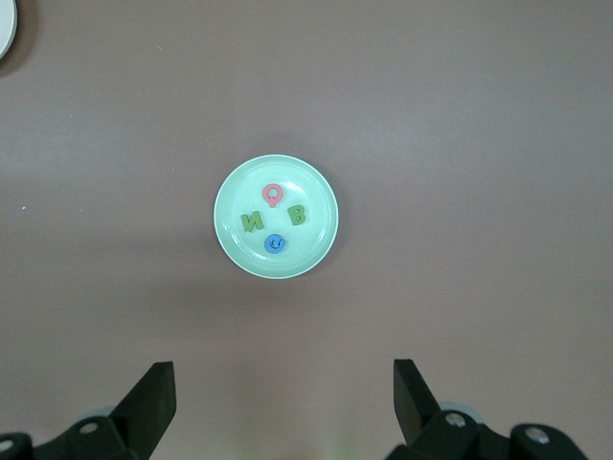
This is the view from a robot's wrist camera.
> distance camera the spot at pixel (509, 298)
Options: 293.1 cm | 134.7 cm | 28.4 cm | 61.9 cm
61.9 cm
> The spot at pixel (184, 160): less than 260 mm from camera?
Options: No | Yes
No
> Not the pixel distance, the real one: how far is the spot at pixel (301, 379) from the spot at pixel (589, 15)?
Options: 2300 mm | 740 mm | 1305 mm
740 mm
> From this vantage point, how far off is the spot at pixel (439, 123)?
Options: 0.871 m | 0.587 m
0.587 m
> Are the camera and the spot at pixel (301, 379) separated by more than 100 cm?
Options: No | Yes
No
